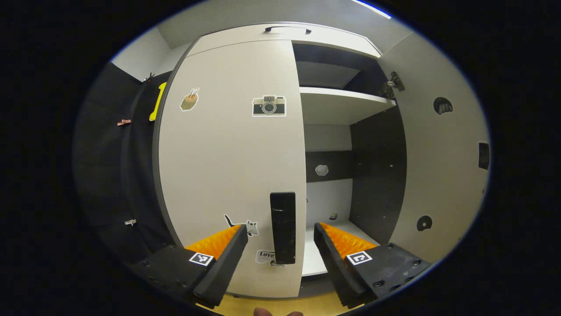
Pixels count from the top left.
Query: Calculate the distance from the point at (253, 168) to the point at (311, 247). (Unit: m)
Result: Approximately 0.381 metres.
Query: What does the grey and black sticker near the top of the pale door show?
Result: It shows a camera.
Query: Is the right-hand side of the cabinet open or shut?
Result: Open
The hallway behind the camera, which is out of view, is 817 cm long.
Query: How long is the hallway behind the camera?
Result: The hallway is 817 cm long.
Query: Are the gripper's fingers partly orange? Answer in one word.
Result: Yes
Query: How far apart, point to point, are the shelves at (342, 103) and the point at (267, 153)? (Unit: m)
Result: ~0.226 metres
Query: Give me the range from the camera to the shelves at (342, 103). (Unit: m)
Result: About 0.273 metres.
